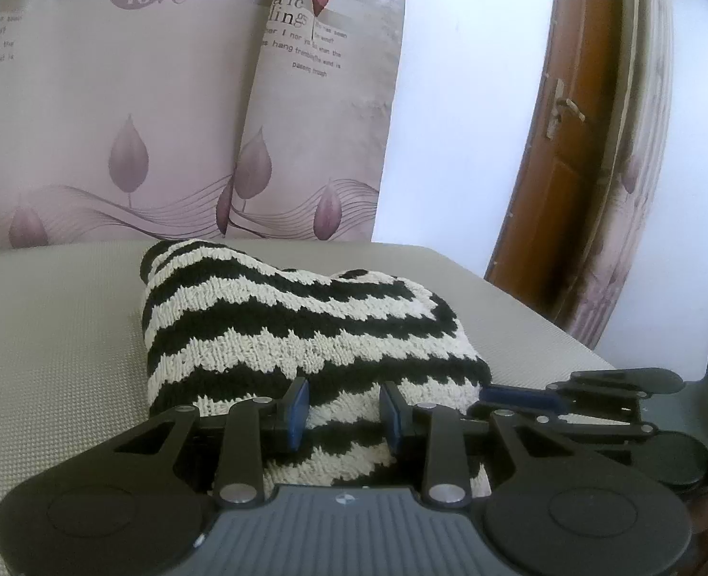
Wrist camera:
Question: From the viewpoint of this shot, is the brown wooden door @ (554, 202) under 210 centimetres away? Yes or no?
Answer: Yes.

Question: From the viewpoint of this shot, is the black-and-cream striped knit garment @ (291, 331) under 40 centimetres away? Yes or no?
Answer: Yes.

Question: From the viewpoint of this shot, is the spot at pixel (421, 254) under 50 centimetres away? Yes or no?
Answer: No.

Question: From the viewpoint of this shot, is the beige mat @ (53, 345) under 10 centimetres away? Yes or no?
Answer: No.

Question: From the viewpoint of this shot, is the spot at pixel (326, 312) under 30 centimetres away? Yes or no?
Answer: Yes.

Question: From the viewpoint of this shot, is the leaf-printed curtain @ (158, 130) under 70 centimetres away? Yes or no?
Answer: Yes.

